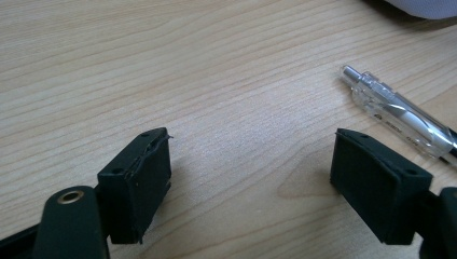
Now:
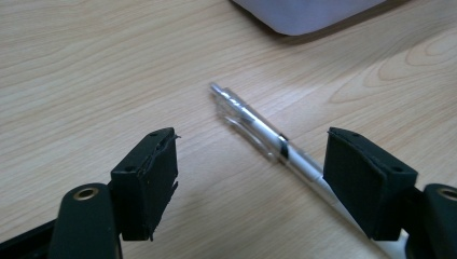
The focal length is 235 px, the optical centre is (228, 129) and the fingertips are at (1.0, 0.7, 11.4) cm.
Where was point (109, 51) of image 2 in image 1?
[216, 27]
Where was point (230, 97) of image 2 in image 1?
[373, 82]
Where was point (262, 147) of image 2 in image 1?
[418, 143]
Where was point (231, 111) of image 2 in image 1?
[373, 98]
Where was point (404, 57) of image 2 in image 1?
out of view
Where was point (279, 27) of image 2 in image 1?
[415, 9]
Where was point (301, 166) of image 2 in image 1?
out of view
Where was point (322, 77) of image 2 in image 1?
out of view
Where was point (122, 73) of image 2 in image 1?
[235, 51]
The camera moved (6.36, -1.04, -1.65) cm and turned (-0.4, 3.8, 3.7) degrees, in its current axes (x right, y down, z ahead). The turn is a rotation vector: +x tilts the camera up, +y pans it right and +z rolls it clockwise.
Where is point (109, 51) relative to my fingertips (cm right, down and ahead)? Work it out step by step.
Same point in image 1: (216, 27)
Lens distortion: small
Corrected for the turn = (216, 27) rotated by (0.4, -3.8, -3.7) degrees = (194, 26)
Parallax in x = 194 - 109 = 85 px
Pixels from centre = 194 - 228 = -34 px
Depth = (focal length × move right - pixels from centre × move ahead) / parallax = (235 × 6.36 - (-34) × (-1.65)) / 85 = (1494.6 - 56.1) / 85 = 1438.5 / 85 = 16.9 cm
Right of the camera ≈ -8.7 cm
Down from the camera ≈ -5.7 cm
From the fingertips = (right, down, depth) - fingertips = (-8.7, -5.7, 16.9) - (1.0, 0.7, 11.4) = (-9.7, -6.4, 5.5) cm
Between the fingers? no
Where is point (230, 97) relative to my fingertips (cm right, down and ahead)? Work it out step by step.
Same point in image 1: (373, 82)
Lens distortion: small
Corrected for the turn = (373, 82) rotated by (0.4, -3.8, -3.7) degrees = (349, 74)
Parallax in x = 349 - 230 = 119 px
Pixels from centre = 349 - 228 = 121 px
Depth = (focal length × move right - pixels from centre × move ahead) / parallax = (235 × 6.36 - 121 × (-1.65)) / 119 = (1494.6 - (-199.65)) / 119 = 1694.25 / 119 = 14.2 cm
Right of the camera = (x - centre x) × depth / focal length = (230 - 228) × 14.2 / 235 = 0.1 cm
Down from the camera = (y - centre y) × depth / focal length = (97 - 129) × 14.2 / 235 = -1.9 cm
From the fingertips = (right, down, depth) - fingertips = (0.1, -1.9, 14.2) - (1.0, 0.7, 11.4) = (-0.9, -2.6, 2.8) cm
Between the fingers? no
